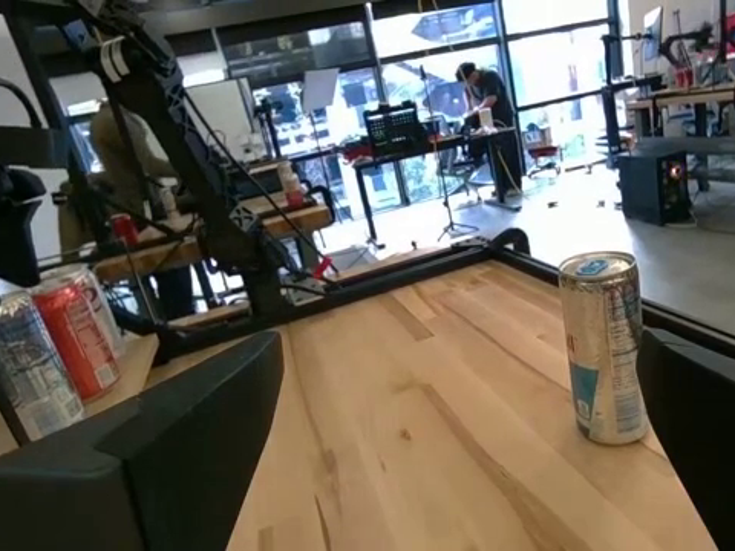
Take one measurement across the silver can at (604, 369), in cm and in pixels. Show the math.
True span ≈ 13.8 cm
Endpoints: (597, 253), (610, 443)
Apparent span = √((610 − 597)² + (443 − 253)²) = 190 px
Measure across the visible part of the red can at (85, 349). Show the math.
True span ≈ 12.4 cm
Endpoints: (52, 280), (105, 391)
Apparent span = √((105 − 52)² + (391 − 280)²) = 123 px
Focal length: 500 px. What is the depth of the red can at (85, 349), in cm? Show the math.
Distance from the camera = focal length × true span / apparent span = 500 × 12.4 / 123 = 50.4 cm
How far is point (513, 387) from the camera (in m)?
0.463
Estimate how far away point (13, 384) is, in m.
0.407
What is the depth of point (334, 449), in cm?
43.0
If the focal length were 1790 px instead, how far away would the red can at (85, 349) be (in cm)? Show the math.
Distance from the camera = focal length × true span / apparent span = 1790 × 12.4 / 123 = 180.5 cm
